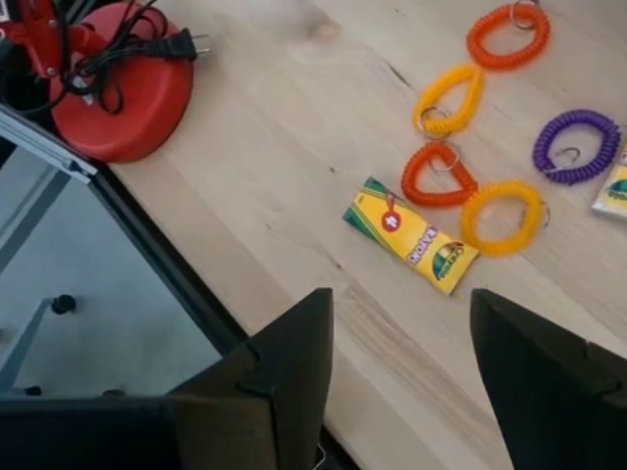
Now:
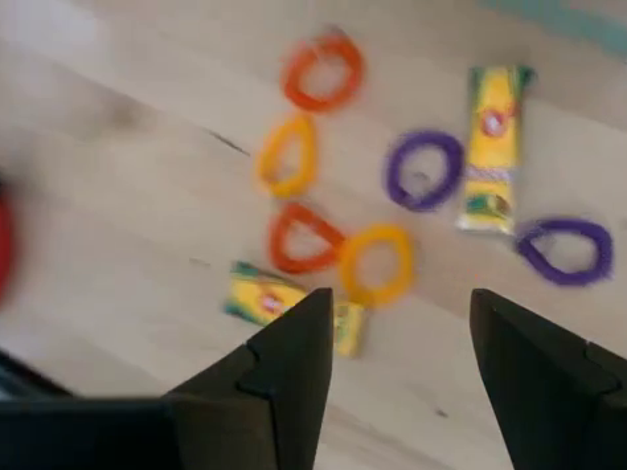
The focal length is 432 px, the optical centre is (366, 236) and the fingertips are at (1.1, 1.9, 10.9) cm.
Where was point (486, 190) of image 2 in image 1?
out of view
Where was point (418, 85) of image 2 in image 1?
[597, 70]
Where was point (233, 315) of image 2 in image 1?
[348, 223]
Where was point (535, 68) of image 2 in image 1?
out of view
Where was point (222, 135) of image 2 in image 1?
[395, 66]
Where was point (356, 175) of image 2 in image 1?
[507, 134]
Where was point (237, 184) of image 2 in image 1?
[393, 112]
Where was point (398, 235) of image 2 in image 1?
[529, 198]
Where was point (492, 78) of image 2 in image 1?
out of view
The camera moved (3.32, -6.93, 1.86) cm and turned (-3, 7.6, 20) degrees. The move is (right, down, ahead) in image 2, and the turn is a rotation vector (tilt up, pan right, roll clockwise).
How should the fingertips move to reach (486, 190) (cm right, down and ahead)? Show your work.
Same point in image 1: out of view, so can't triangulate
Estimated depth ≈ 25.2 cm
Right of the camera = (x − centre x) × depth / focal length = (486 − 366) × 25.2 / 432 = 7.0 cm
Down from the camera = (y − centre y) × depth / focal length = (190 − 236) × 25.2 / 432 = -2.7 cm
Offset = (right, down, depth) − fingertips = (7.0, -2.7, 25.2) − (1.1, 1.9, 10.9) = (5.9, -4.6, 14.3) cm
Is that point where the fingertips would close? no
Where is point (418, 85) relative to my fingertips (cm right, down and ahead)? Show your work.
Same point in image 1: (597, 70)
Lens distortion: small
With the camera's turn undone = (597, 70) rotated by (3, -7.6, -20) degrees = (463, -5)
Parallax in y = -5 − 85 = -90 px
Pixels from centre = -5 − 236 = -241 px
Depth = (focal length × move down − pixels from centre × move ahead) / parallax = (432 × (-6.93) − (-241) × 1.86) / (-90) = (-2993.76 − (-448.26)) / (-90) = -2545.5 / (-90) = 28.3 cm
Right of the camera = (x − centre x) × depth / focal length = (418 − 366) × 28.3 / 432 = 3.4 cm
Down from the camera = (y − centre y) × depth / focal length = (85 − 236) × 28.3 / 432 = -9.9 cm
Offset = (right, down, depth) − fingertips = (3.4, -9.9, 28.3) − (1.1, 1.9, 10.9) = (2.3, -11.8, 17.4) cm
Is that point where the fingertips would close? no
